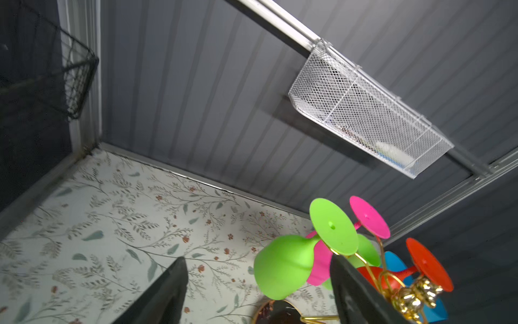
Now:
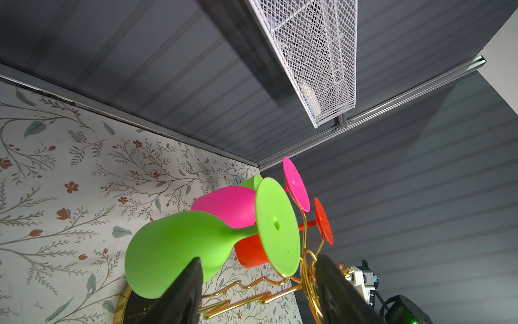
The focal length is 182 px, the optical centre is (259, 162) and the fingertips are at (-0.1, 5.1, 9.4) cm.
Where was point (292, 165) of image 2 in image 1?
[362, 201]
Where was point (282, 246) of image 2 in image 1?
[335, 238]
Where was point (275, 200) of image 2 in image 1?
[330, 212]
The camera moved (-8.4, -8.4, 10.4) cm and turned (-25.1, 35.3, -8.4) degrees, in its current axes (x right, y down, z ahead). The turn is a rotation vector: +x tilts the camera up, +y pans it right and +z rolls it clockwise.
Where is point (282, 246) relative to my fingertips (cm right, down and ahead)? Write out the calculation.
Same point in image 1: (335, 238)
Lens distortion: small
With the camera's turn undone = (335, 238) rotated by (25.1, -35.3, 8.4) degrees = (211, 152)
Parallax in y = 152 − 246 = -94 px
Pixels from centre = 152 − 162 = -10 px
Depth = (focal length × move down − pixels from centre × move ahead) ÷ parallax = (182 × (-8.4) − (-10) × 10.4) ÷ (-94) = (-1528.8 − (-104)) ÷ (-94) = -1424.8 ÷ (-94) = 15.2 cm
Right of the camera ≈ 2.0 cm
Down from the camera ≈ 6.6 cm
From the fingertips = (right, down, depth) − fingertips = (2.0, 6.6, 15.2) − (-0.1, 5.1, 9.4) = (2.1, 1.5, 5.8) cm
Between the fingers? no
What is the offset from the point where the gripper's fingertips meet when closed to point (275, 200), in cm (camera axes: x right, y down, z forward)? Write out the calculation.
Same point in image 1: (330, 212)
Lens distortion: small
With the camera's turn undone = (330, 212) rotated by (25.1, -35.3, 8.4) degrees = (210, 129)
Parallax in y = 129 − 200 = -71 px
Pixels from centre = 129 − 162 = -33 px
Depth = (focal length × move down − pixels from centre × move ahead) ÷ parallax = (182 × (-8.4) − (-33) × 10.4) ÷ (-71) = (-1528.8 − (-343.2)) ÷ (-71) = -1185.6 ÷ (-71) = 16.7 cm
Right of the camera ≈ 1.5 cm
Down from the camera ≈ 3.3 cm
From the fingertips = (right, down, depth) − fingertips = (1.5, 3.3, 16.7) − (-0.1, 5.1, 9.4) = (1.6, -1.8, 7.3) cm
Between the fingers? no
